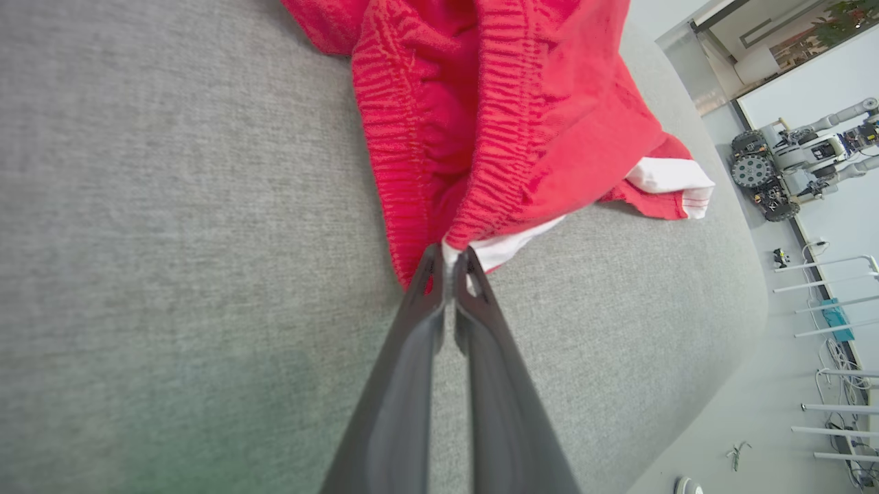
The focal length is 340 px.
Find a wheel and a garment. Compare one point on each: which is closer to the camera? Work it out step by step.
Wheel: at (785, 211), depth ≈ 236.9 cm
Garment: at (514, 131), depth ≈ 9.9 cm
Comparison: 9.9 < 236.9
Closer: garment
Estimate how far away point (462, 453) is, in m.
0.11
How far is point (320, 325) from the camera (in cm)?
9.6
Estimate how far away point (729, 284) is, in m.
0.33
